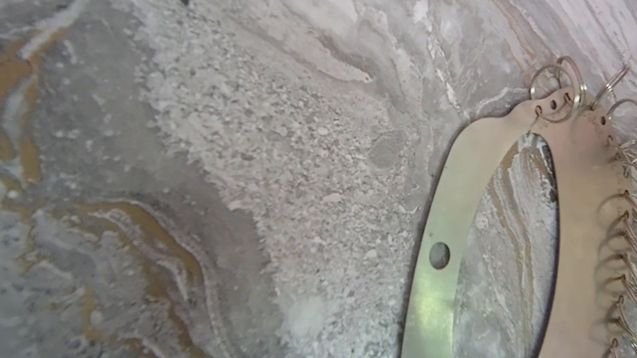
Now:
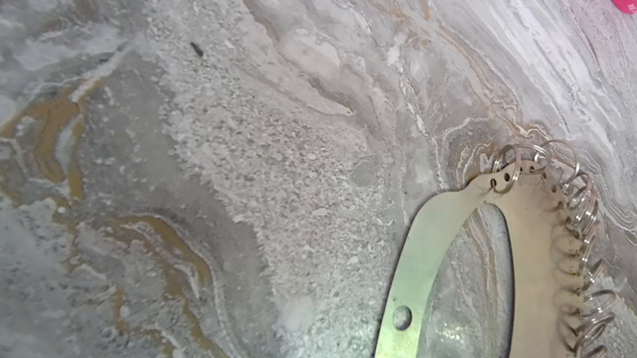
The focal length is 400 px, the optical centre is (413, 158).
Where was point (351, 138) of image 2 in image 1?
[369, 110]
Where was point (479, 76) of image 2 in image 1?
[520, 38]
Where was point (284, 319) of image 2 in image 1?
[289, 324]
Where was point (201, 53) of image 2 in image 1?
[187, 1]
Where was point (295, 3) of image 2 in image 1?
out of view
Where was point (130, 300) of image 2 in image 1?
[103, 303]
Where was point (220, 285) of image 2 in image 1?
[212, 285]
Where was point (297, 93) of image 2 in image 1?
[306, 54]
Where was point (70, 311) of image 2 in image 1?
[27, 318]
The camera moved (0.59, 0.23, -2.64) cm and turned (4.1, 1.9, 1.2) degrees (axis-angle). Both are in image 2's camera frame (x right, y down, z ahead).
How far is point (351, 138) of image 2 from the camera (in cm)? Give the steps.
Match in image 1: (369, 110)
Lens distortion: small
Without the rotation = (369, 110) rotated by (-4.1, -1.9, -1.2) degrees = (355, 140)
Shift in x = 355 − 351 = 4 px, too small to triangulate
Estimated depth ≈ 16.3 cm
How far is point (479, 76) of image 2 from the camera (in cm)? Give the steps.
Match in image 1: (520, 38)
Lens distortion: small, but non-square pixels can throw off triangulation
Estimated depth ≈ 20.4 cm
